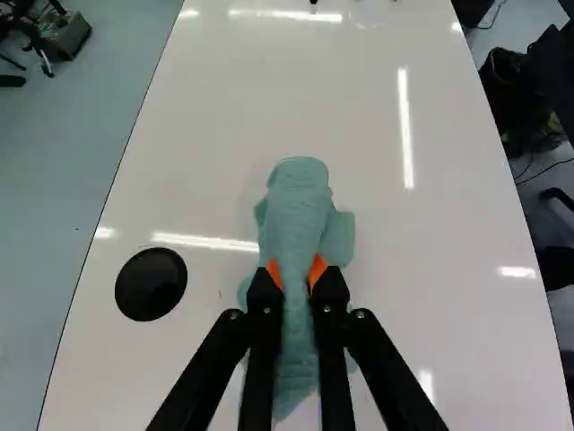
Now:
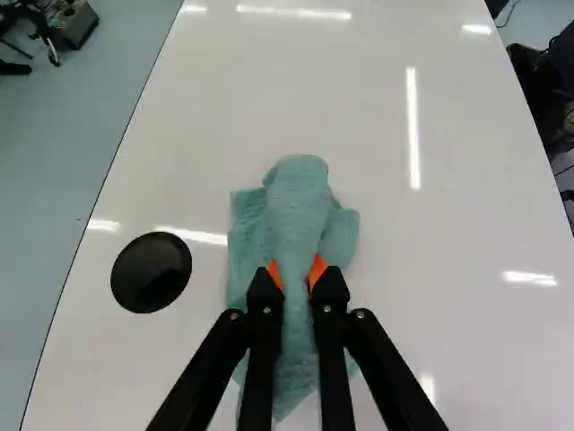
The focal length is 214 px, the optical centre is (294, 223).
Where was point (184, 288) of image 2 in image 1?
[181, 298]
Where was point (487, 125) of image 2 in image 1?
[453, 141]
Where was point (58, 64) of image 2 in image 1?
[52, 75]
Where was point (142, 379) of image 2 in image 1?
[145, 379]
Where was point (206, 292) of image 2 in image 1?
[200, 301]
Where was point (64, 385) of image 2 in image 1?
[76, 387]
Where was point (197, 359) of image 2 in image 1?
on the gripper
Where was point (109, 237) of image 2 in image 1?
[112, 253]
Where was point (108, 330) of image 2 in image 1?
[114, 337]
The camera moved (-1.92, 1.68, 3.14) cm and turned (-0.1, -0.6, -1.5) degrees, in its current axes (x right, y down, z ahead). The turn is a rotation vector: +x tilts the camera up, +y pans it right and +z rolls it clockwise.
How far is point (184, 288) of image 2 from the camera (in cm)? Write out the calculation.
Same point in image 1: (181, 298)
Lens distortion: small
Without the rotation = (181, 298) rotated by (0.1, 0.6, 1.5) degrees = (182, 294)
Disparity in y = 294 - 288 = 6 px, too small to triangulate
Estimated depth ≈ 23.0 cm
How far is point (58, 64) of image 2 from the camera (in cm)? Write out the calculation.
Same point in image 1: (52, 75)
Lens distortion: too large to triangulate
Estimated depth ≈ 135.7 cm
